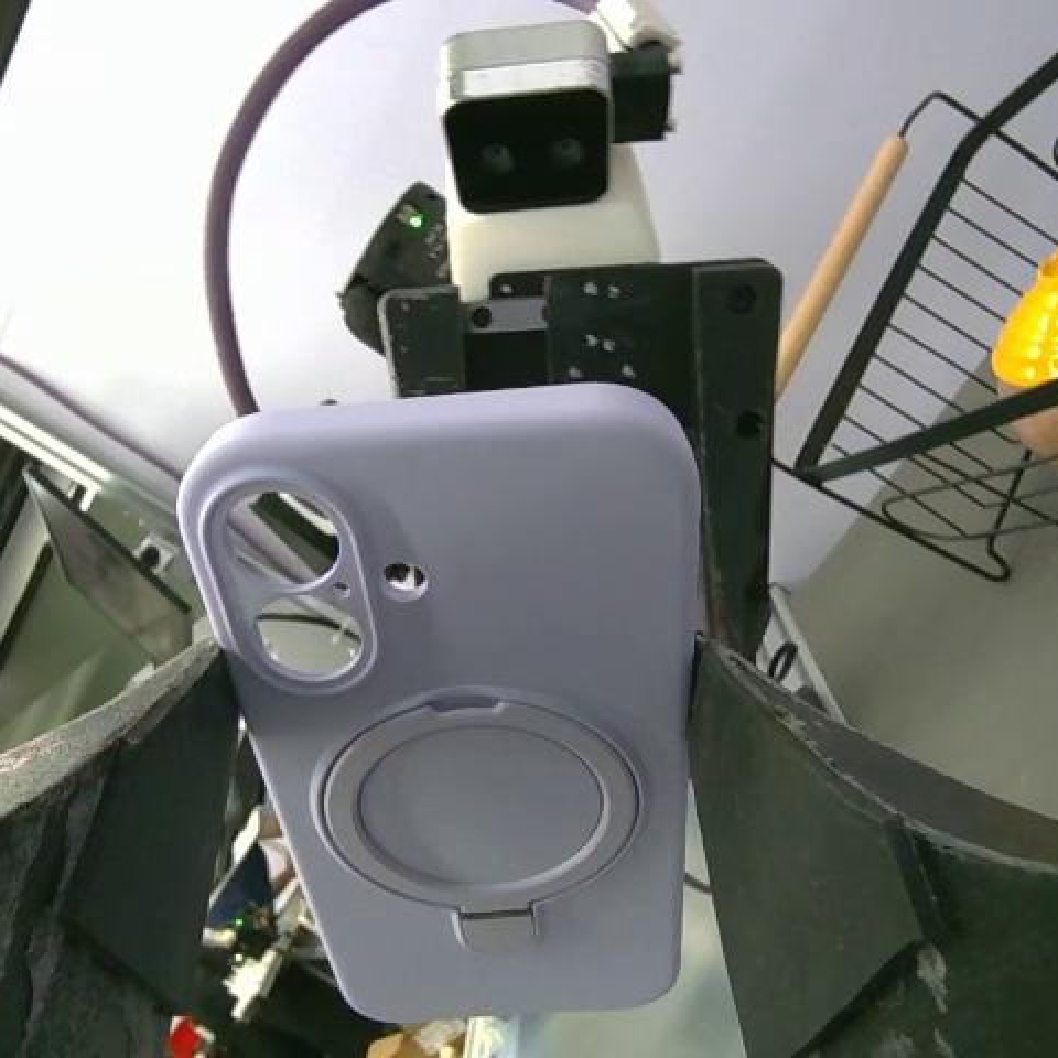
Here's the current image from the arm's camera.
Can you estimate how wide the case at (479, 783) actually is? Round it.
7 cm.
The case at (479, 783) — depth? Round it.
15 cm.
